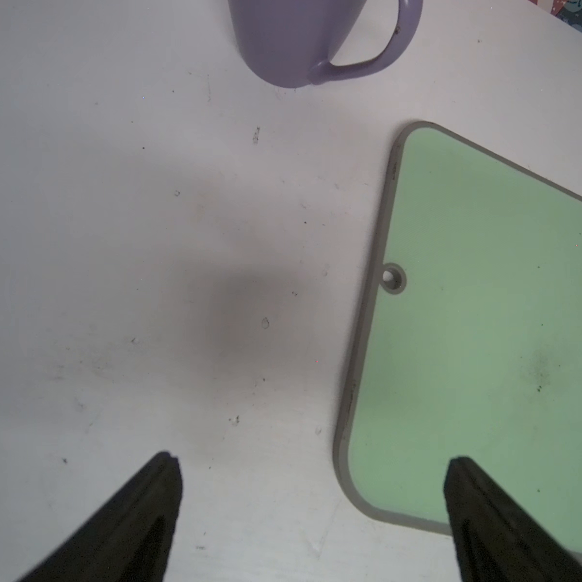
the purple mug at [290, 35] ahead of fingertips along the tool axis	15 centimetres
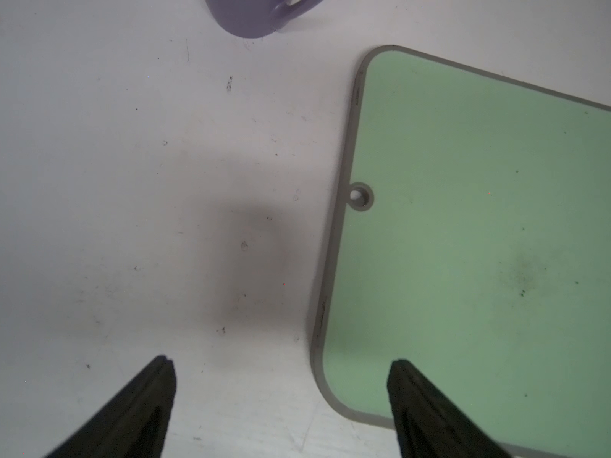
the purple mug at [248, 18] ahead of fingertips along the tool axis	15 centimetres
